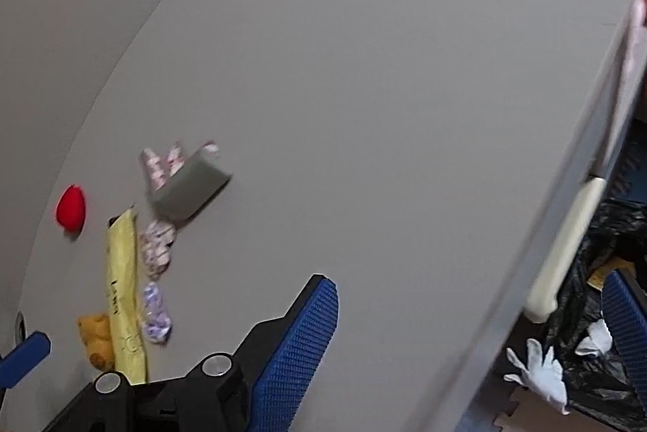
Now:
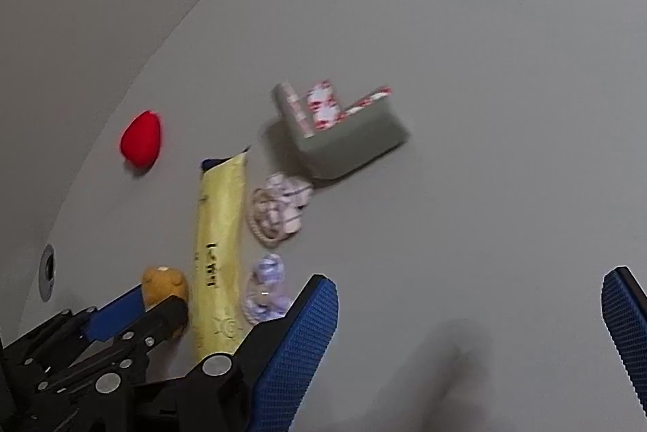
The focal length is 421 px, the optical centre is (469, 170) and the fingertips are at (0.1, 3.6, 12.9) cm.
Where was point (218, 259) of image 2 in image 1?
[118, 292]
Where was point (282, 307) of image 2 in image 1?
[161, 322]
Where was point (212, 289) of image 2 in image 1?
[116, 315]
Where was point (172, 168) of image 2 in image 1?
[94, 230]
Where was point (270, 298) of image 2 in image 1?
[153, 317]
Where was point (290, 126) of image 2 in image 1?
[148, 183]
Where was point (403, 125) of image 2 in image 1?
[220, 170]
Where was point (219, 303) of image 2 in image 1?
[122, 325]
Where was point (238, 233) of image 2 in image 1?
[134, 271]
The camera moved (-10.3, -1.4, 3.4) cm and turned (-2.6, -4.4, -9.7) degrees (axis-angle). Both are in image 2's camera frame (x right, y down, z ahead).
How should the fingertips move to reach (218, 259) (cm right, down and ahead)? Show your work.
In image 1: (118, 292)
Lens distortion: too large to triangulate
Estimated depth ≈ 19.5 cm
Right of the camera ≈ -13.7 cm
Down from the camera ≈ 4.9 cm
Offset = (right, down, depth) - fingertips = (-13.7, 4.9, 19.5) - (0.1, 3.6, 12.9) = (-13.8, 1.3, 6.6) cm
Is that point where the fingertips would close? no
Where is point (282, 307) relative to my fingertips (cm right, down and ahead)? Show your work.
In image 1: (161, 322)
Lens distortion: too large to triangulate
Estimated depth ≈ 18.8 cm
Right of the camera ≈ -9.4 cm
Down from the camera ≈ 6.9 cm
Offset = (right, down, depth) - fingertips = (-9.4, 6.9, 18.8) - (0.1, 3.6, 12.9) = (-9.5, 3.3, 5.9) cm
Is that point where the fingertips would close? no
